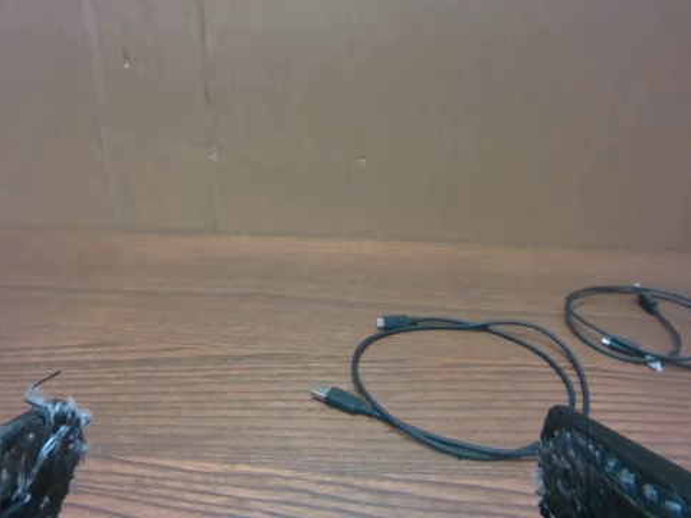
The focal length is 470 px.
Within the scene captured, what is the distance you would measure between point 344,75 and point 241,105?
0.435 feet

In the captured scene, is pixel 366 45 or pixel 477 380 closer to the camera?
pixel 477 380

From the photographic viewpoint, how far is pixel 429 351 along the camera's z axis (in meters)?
0.420

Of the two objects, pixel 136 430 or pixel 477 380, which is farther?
pixel 477 380

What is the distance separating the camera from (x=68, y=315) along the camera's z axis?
0.443m

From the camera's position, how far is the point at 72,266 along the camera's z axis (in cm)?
53.3

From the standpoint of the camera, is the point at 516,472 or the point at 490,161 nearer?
the point at 516,472

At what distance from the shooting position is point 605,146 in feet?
1.944

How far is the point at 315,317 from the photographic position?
1.509ft

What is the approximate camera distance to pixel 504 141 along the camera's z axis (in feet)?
1.933

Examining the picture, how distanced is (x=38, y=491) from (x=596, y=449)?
0.312ft

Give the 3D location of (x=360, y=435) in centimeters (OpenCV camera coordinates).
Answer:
(1.0, 12.4, 32.9)

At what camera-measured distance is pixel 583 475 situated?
8.4cm

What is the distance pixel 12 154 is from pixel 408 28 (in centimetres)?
53.8

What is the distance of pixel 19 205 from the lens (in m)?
0.625

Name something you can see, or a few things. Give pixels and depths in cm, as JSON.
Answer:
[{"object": "brown cardboard wall", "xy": [436, 117], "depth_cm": 57.7}]

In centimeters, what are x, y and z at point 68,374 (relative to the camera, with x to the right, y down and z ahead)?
(-22.7, 9.5, 36.6)

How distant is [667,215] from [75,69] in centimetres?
77.6
